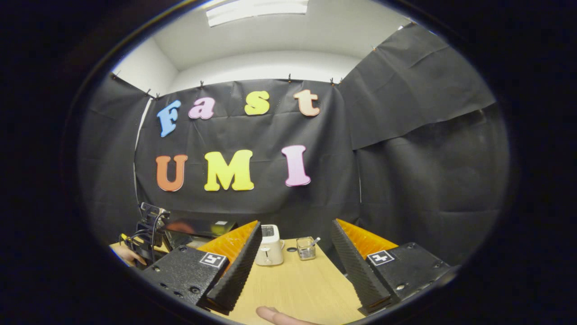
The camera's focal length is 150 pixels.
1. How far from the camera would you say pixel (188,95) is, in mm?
973 mm.
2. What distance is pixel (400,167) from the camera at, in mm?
588 mm.
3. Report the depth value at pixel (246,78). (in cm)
113.5 cm.
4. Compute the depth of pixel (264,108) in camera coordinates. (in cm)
105.9 cm.
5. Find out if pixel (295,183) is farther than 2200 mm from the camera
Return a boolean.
False
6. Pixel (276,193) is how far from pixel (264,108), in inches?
29.6 in.
